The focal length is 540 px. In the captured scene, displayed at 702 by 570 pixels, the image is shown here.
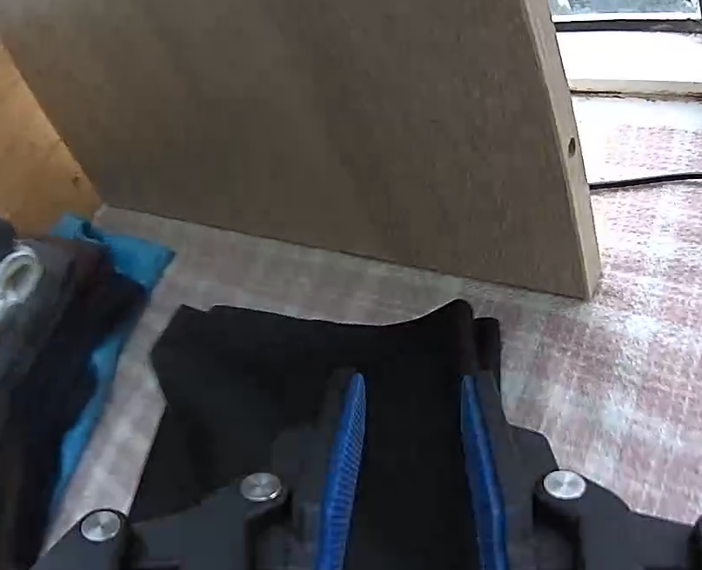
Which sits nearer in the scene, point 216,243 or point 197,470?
point 197,470

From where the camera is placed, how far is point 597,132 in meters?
0.26

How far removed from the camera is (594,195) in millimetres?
242

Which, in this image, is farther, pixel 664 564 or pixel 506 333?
pixel 506 333

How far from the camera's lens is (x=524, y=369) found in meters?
0.22

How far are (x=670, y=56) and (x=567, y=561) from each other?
0.915ft

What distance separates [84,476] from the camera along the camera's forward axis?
336 mm

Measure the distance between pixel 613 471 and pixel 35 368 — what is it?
1.190 feet

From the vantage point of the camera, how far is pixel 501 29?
14.9 cm

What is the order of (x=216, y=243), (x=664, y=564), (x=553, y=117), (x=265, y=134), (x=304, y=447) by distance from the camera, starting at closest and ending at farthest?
(x=664, y=564)
(x=304, y=447)
(x=553, y=117)
(x=265, y=134)
(x=216, y=243)

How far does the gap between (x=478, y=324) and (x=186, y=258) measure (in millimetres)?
259

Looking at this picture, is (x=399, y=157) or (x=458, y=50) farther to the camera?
(x=399, y=157)

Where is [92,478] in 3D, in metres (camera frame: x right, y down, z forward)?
(-0.183, 0.137, 0.330)

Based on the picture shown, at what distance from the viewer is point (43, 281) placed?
34.5 cm

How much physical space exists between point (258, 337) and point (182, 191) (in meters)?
0.15

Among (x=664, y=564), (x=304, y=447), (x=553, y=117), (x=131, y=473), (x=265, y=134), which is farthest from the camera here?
(x=131, y=473)

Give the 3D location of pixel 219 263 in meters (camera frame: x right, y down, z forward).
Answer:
(-0.095, -0.014, 0.380)

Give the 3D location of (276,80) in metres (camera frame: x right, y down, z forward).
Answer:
(-0.036, -0.093, 0.232)

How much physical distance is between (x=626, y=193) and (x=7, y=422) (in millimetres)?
413

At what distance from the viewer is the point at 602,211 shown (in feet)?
0.77

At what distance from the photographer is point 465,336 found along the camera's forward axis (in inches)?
9.17

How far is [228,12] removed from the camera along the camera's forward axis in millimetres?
215

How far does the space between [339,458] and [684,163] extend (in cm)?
22.8
